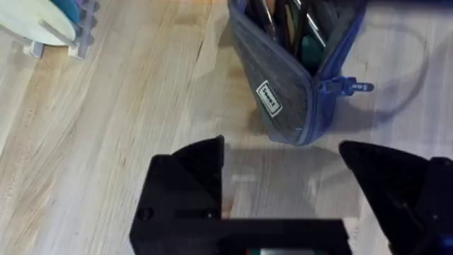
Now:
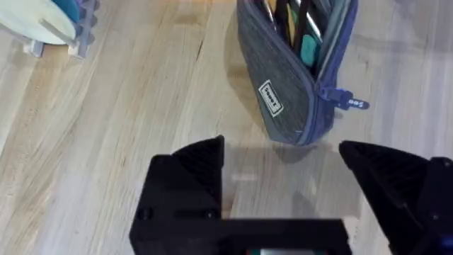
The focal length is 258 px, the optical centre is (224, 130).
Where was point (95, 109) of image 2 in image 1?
[95, 110]
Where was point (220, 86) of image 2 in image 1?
[220, 87]
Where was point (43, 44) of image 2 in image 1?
[43, 46]
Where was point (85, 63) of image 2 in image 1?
[86, 64]
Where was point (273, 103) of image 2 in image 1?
[272, 103]
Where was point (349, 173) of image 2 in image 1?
[349, 174]
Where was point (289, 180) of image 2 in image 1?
[289, 181]
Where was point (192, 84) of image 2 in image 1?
[191, 85]
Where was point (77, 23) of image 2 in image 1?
[77, 24]
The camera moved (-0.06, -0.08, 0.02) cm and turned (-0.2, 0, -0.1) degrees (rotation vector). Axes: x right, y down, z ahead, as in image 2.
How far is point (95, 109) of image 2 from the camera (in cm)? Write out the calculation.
Match in image 1: (95, 110)
Lens distortion: small
Corrected for the turn = (95, 110) rotated by (0.2, 0, 0.1) degrees = (95, 109)
Parallax in x = 95 - 95 = 0 px, too small to triangulate
Depth by eye ~ 34.7 cm
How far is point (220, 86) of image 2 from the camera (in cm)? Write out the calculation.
Match in image 1: (220, 87)
Lens distortion: small
Corrected for the turn = (220, 87) rotated by (0.2, 0, 0.1) degrees = (220, 86)
Parallax in x = 220 - 220 = 0 px, too small to triangulate
Depth by eye ~ 33.4 cm
